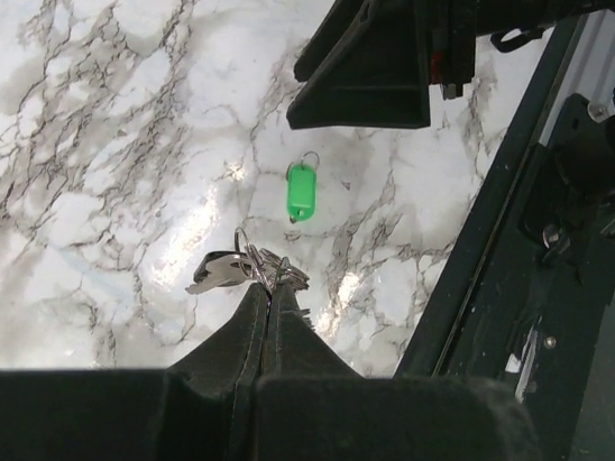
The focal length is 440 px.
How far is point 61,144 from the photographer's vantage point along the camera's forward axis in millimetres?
311

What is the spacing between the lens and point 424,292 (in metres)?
0.37

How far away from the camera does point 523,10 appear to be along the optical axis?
20.6 cm

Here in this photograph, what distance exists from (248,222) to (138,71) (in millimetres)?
152

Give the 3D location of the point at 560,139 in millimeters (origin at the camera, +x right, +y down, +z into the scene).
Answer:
(265, -95, 469)

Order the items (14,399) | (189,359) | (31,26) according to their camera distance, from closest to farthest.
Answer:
1. (14,399)
2. (189,359)
3. (31,26)

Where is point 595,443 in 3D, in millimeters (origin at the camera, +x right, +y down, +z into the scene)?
(240, 178, 368)

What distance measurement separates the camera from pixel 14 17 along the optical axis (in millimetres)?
331

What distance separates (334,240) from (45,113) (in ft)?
0.78

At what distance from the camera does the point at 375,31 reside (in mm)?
208

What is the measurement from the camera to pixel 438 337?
36.0 centimetres

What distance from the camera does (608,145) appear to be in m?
0.40

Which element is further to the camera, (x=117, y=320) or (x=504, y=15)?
(x=117, y=320)

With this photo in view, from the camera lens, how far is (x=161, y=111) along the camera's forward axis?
0.34m

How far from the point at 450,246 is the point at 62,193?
0.31 metres

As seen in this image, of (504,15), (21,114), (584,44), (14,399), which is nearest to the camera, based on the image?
(14,399)

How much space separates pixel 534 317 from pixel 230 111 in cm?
31.8

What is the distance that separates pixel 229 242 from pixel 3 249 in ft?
0.49

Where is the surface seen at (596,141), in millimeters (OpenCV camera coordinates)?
(263, -81, 408)

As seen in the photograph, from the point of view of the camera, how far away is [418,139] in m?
0.41

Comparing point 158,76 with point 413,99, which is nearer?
point 413,99

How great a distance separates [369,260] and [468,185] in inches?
5.23

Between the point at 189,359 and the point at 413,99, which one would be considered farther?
the point at 413,99
